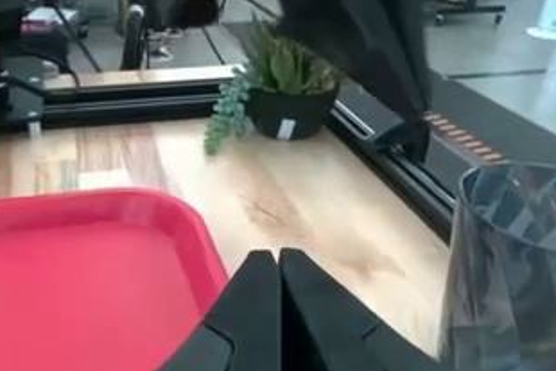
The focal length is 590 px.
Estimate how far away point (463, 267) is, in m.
0.290
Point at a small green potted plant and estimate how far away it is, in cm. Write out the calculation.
Position in the image: (278, 95)
Opposite edges: (226, 82), (319, 130)
Size in pixels = √((319 - 226)² + (130 - 82)²) = 105 px
Actual size ≈ 10.6 cm
Distance from the camera = focal length · actual size / size in pixels = 590 · 10.6 / 105 = 59.6 cm
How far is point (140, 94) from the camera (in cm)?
66.4
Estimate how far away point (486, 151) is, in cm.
245.6
